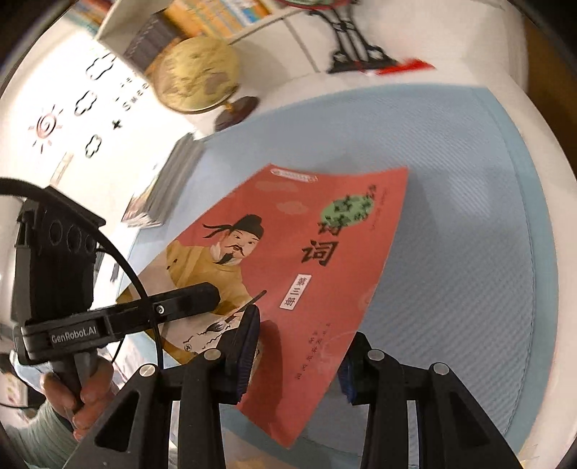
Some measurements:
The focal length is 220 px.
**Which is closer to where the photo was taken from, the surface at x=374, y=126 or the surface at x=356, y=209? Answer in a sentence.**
Depth-wise, of the surface at x=374, y=126 and the surface at x=356, y=209, the nearer is the surface at x=356, y=209.

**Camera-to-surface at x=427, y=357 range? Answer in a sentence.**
From the lens, the surface at x=427, y=357 is about 116 mm away.

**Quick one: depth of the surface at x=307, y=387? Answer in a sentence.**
The camera is separated from the surface at x=307, y=387 by 80 mm.

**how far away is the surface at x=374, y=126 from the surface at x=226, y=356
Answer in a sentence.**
Measured in 3D, the distance from the surface at x=226, y=356 to the surface at x=374, y=126 is 253 mm.

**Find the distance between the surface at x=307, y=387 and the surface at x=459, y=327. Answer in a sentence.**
The distance separating the surface at x=307, y=387 and the surface at x=459, y=327 is roughly 111 mm.

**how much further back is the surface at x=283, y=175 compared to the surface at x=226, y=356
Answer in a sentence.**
How much farther the surface at x=283, y=175 is than the surface at x=226, y=356 from the camera: 139 mm.

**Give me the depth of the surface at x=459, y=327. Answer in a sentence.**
The estimated depth of the surface at x=459, y=327 from the camera is 112 mm.

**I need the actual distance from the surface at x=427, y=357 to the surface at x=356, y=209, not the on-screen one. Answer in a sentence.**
The distance of the surface at x=427, y=357 from the surface at x=356, y=209 is about 114 mm.

